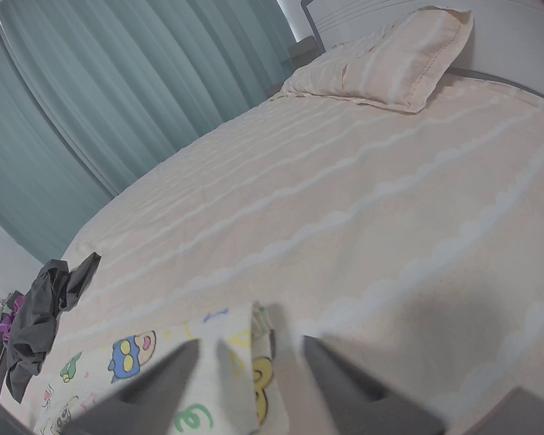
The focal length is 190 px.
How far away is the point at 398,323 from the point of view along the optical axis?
9.2 centimetres

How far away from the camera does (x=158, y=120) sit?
1.133 metres

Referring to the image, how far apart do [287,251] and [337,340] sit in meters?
0.082

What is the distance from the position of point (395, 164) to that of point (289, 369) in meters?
0.216

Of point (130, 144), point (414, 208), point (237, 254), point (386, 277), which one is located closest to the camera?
point (386, 277)

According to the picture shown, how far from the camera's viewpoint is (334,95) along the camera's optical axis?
46.3 cm

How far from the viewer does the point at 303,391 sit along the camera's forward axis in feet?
0.266

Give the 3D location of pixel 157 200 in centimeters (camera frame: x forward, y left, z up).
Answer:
(44.3, 29.2, 4.9)

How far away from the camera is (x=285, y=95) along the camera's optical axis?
0.744m

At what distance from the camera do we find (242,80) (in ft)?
3.916

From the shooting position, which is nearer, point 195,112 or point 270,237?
point 270,237

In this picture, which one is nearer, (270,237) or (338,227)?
(338,227)

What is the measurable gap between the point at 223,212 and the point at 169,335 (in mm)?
172

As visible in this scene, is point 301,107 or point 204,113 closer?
point 301,107

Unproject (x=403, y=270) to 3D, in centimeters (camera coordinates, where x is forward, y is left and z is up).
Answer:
(11.3, -8.8, -3.2)

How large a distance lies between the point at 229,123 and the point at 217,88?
52.2cm

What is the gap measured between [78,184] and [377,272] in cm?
195.0

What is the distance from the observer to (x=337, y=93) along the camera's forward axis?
1.463ft

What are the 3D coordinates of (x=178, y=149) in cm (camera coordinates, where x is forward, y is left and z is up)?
(128.0, 66.5, 51.3)

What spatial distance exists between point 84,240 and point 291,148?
3.099 ft

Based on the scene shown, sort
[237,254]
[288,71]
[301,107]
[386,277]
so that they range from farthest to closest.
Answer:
[288,71] > [301,107] > [237,254] > [386,277]

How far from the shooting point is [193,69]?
103.7 cm

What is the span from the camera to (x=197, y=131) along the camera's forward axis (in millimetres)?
1259
